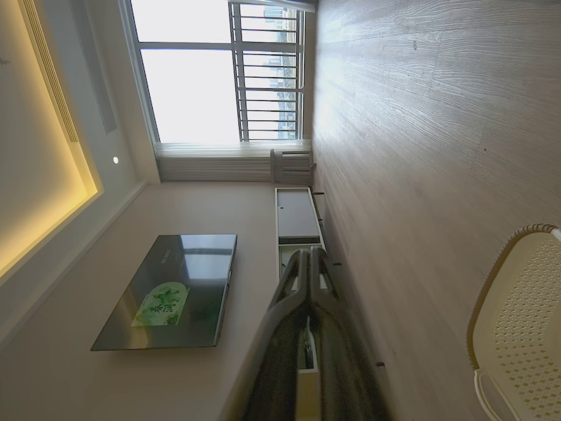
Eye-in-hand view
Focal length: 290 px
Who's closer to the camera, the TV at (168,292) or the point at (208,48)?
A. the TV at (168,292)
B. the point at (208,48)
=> A. the TV at (168,292)
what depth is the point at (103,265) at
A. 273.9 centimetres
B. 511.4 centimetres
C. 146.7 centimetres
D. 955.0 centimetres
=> A. 273.9 centimetres
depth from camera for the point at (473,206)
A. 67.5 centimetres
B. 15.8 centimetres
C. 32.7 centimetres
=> A. 67.5 centimetres
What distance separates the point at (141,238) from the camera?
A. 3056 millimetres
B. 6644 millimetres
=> A. 3056 millimetres
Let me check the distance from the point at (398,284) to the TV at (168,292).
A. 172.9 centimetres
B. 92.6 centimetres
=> A. 172.9 centimetres
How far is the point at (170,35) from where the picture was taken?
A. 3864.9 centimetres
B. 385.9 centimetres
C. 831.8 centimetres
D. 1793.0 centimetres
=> B. 385.9 centimetres
